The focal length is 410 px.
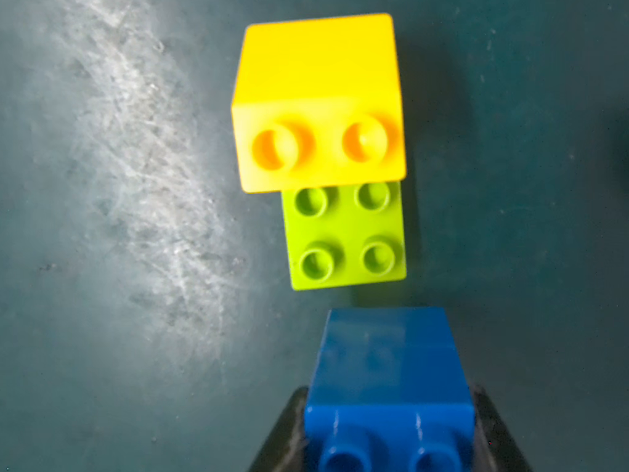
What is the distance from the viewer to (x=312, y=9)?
0.359 ft

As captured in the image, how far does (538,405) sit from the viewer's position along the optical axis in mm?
134

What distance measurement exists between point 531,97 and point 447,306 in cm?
6.4

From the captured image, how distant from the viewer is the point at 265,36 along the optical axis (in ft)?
0.299

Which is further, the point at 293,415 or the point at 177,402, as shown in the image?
the point at 177,402

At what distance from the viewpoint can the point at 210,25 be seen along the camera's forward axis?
0.369ft

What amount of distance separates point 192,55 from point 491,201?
94mm

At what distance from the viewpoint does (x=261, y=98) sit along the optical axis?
0.077 meters

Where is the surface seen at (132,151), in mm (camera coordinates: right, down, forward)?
(-50, -23, 123)

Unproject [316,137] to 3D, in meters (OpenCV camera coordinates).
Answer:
(0.001, -0.018, 0.078)

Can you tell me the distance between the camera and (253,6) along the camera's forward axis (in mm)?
110

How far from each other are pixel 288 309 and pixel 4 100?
0.094 metres

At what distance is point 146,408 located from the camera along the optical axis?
14.2 cm

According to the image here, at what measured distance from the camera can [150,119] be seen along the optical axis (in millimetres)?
120

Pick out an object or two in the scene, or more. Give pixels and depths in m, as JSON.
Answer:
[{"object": "yellow brick", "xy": [319, 97], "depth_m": 0.075}, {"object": "green block", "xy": [347, 234], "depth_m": 0.106}, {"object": "blue lego brick", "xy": [388, 391], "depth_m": 0.085}]

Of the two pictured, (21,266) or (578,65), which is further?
(21,266)

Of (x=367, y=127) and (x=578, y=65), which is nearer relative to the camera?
(x=367, y=127)

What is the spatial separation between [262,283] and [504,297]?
0.075 m
